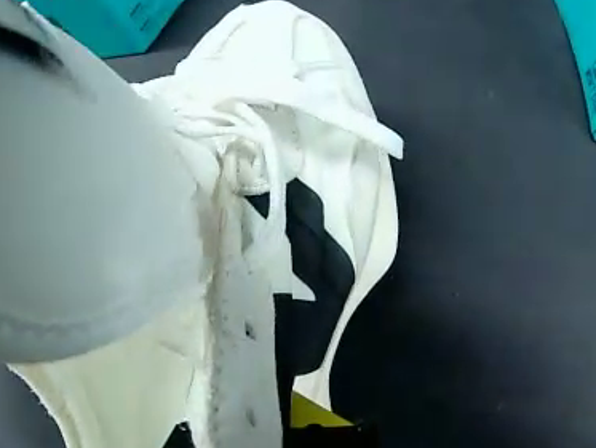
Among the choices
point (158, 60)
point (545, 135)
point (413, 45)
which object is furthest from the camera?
point (158, 60)

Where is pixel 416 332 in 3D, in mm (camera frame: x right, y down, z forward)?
(71, 62, 182)

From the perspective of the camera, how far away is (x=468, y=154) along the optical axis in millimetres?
207

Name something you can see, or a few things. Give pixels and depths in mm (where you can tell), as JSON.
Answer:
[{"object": "table", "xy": [494, 290], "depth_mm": 180}, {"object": "white shoe", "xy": [302, 146]}]

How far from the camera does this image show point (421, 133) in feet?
0.71

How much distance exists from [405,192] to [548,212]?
10.9 cm

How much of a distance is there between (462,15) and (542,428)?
1.123 feet

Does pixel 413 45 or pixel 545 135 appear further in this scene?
pixel 413 45

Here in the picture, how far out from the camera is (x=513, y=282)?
179mm

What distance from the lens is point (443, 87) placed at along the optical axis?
0.23 metres

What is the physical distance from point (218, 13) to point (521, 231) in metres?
0.33

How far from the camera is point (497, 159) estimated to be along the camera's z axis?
0.666ft

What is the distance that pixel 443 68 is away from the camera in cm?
23.0

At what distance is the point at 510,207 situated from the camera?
0.632ft

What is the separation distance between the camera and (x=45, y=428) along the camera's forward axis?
0.20 meters

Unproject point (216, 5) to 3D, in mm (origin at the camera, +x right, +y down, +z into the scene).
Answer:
(-81, -237, 297)

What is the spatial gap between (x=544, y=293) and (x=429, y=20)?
242mm

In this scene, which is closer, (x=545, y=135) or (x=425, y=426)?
(x=425, y=426)
